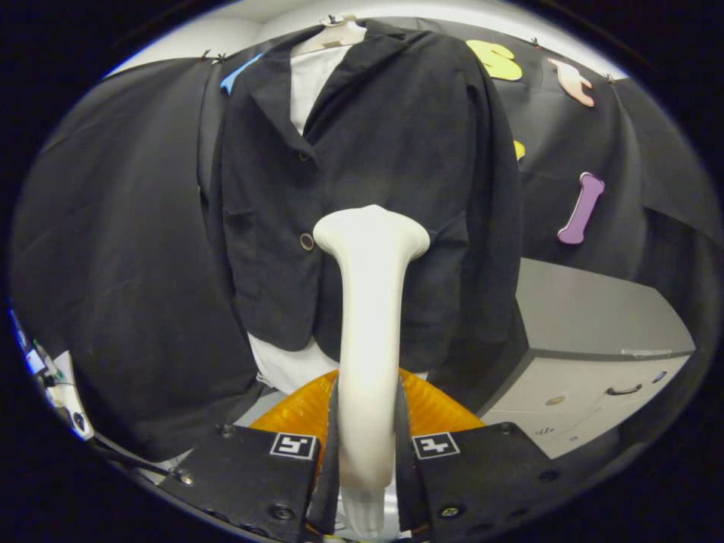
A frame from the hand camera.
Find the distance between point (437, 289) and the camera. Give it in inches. 10.6 in
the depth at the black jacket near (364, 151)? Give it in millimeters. 238 mm
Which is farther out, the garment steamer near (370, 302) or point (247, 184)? point (247, 184)
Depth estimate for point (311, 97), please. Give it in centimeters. 23.6 cm
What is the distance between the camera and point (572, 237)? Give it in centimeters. 55.6 cm
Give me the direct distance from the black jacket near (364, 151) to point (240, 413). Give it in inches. 58.7 in
